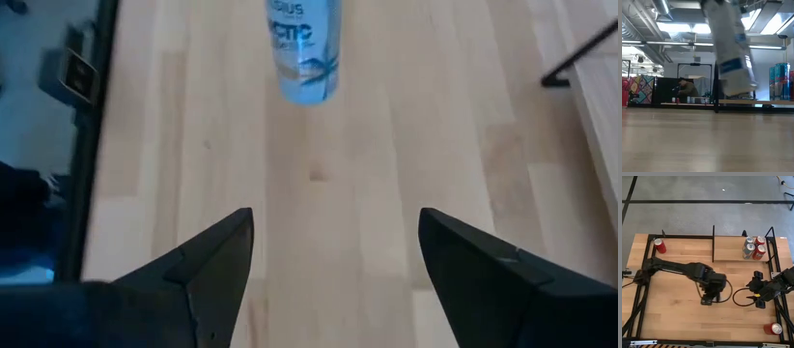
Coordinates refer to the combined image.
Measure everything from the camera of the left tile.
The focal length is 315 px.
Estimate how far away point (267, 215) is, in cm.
32.6
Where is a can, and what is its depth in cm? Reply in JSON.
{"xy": [305, 43], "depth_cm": 22.4}
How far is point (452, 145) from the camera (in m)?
0.344
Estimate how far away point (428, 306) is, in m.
0.301
